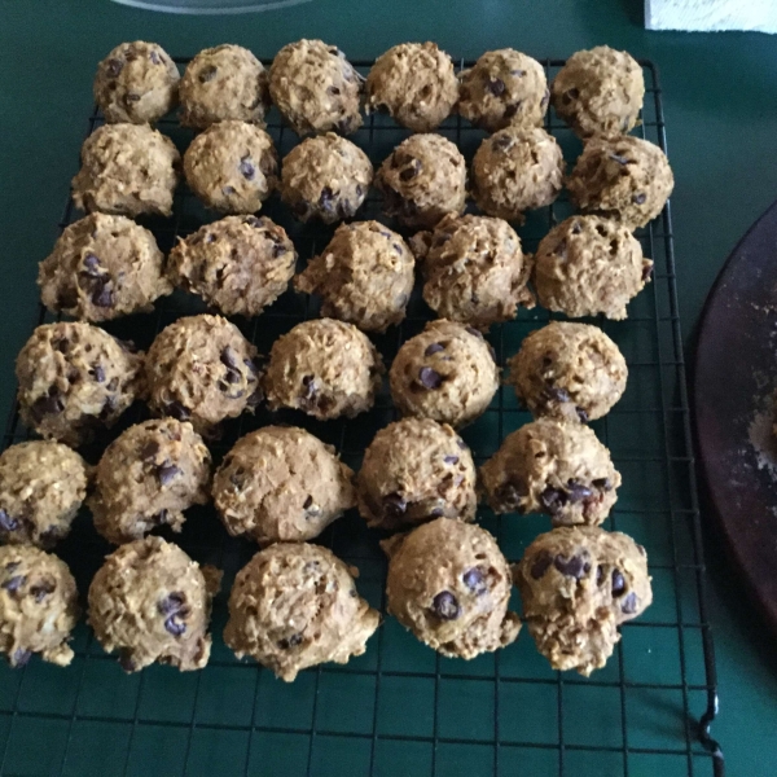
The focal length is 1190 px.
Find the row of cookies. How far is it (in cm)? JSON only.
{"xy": [349, 271], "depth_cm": 48.3}
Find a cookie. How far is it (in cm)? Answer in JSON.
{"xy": [298, 610], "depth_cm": 42.6}
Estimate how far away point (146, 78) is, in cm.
53.8
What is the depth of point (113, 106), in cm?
54.3
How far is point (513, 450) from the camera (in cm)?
45.1
